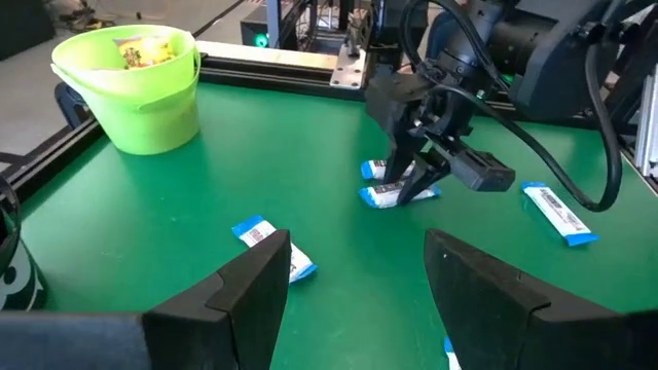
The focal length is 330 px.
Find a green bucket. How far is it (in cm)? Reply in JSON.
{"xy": [140, 99], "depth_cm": 35.3}
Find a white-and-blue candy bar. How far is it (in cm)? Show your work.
Pixel: (570, 226)
Endpoints: (523, 182), (586, 243)
Size in the image = √((586 - 523)² + (243 - 182)²) = 88 px
True size ≈ 9.5 cm
Distance from the camera = focal length · true size / size in the image = 330 · 9.5 / 88 = 35.6 cm
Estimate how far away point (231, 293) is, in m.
0.064
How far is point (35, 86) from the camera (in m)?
2.257
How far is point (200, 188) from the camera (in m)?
0.378
